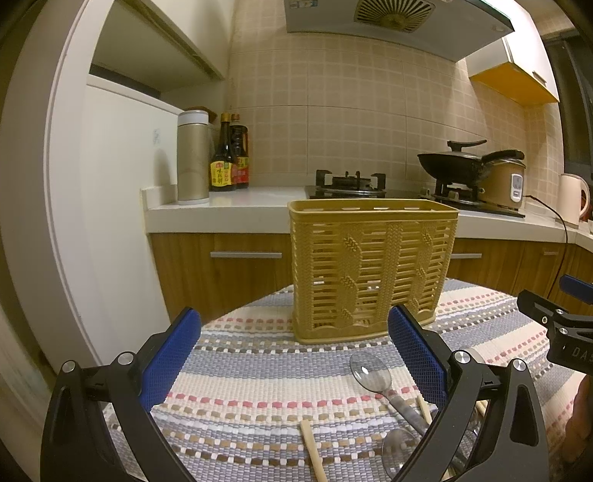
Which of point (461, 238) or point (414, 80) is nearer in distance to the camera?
point (461, 238)

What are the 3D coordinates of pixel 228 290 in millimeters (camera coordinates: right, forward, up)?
(-143, 473, -103)

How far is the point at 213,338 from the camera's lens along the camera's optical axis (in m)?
0.243

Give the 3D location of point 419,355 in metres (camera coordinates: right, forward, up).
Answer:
(0.046, 0.072, -0.043)

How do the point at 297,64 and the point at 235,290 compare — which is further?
the point at 297,64

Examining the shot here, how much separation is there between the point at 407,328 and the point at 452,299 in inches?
11.18

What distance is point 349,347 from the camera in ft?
0.750

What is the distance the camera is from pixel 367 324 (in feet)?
0.775

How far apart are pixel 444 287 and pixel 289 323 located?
25.7 centimetres

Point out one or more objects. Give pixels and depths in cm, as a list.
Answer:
- white fridge (115, 203): 32.3 cm
- tan slatted utensil basket (372, 271): 21.5 cm

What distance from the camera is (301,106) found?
87.4cm

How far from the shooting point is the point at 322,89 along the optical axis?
849 mm

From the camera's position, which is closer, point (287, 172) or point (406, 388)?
point (406, 388)

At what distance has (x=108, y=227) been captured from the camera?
0.304m

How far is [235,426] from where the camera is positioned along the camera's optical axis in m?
0.140

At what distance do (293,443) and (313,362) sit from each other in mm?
93

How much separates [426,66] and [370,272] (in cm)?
119.0

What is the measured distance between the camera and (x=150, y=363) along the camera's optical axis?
0.060 metres
